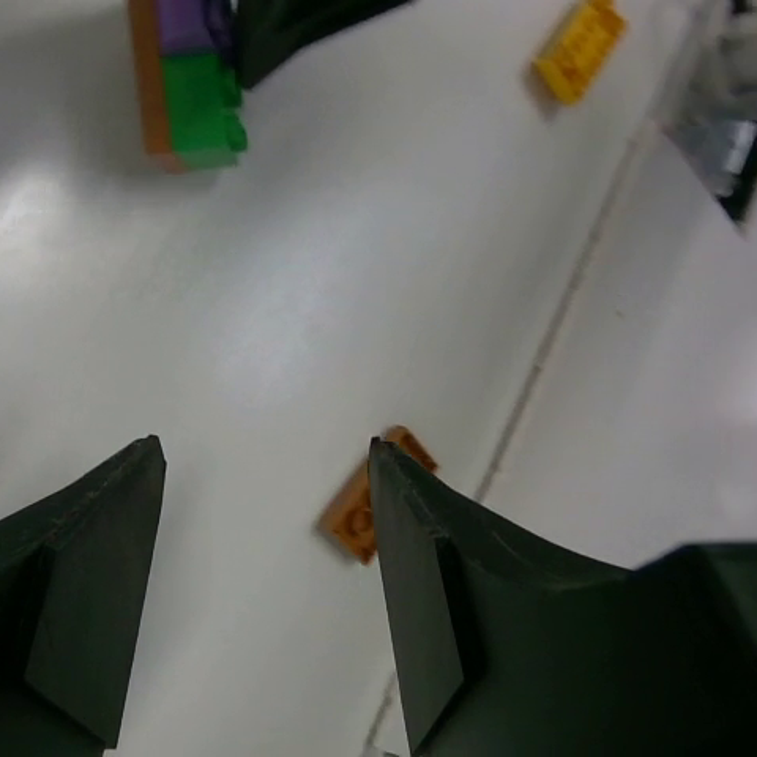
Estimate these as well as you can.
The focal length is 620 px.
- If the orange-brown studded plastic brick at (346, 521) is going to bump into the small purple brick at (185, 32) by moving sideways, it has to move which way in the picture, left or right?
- Left.
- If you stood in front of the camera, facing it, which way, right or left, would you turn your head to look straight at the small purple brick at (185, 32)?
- Right.
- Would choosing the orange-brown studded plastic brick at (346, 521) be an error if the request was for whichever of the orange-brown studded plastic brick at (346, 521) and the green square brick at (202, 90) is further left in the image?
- Yes.
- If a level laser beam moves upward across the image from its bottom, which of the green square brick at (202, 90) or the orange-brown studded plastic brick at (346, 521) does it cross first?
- The orange-brown studded plastic brick.
